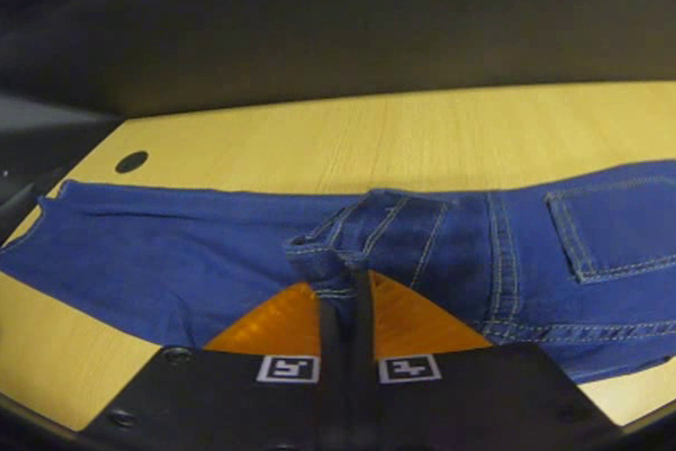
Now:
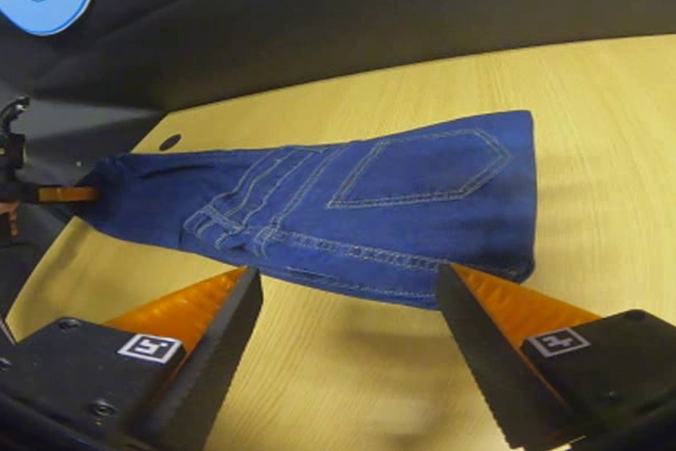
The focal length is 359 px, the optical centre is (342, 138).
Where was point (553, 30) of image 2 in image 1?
[647, 79]
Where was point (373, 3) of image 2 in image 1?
[491, 14]
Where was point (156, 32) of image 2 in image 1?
[154, 2]
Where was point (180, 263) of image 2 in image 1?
hidden
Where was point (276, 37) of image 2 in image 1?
[337, 37]
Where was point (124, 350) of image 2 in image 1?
on the gripper
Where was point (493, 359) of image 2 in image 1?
on the gripper
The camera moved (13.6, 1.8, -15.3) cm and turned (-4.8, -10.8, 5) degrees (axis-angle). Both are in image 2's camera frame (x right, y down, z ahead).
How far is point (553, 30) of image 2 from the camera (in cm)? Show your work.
Same point in image 1: (647, 79)
Lens distortion: too large to triangulate
Estimated depth: about 37.8 cm
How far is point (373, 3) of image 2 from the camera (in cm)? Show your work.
Same point in image 1: (491, 14)
Lens distortion: too large to triangulate
Estimated depth: about 40.1 cm
